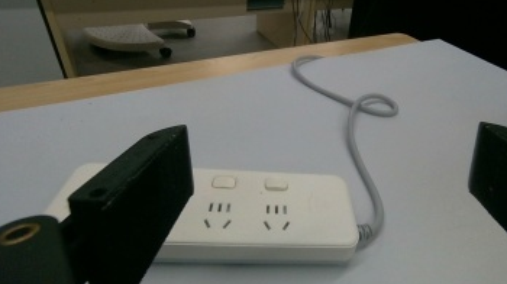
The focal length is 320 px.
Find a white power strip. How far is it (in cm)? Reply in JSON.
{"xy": [261, 216], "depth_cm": 23.0}
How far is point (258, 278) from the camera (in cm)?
22.2
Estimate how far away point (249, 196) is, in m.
0.244
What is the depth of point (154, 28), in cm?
197.2
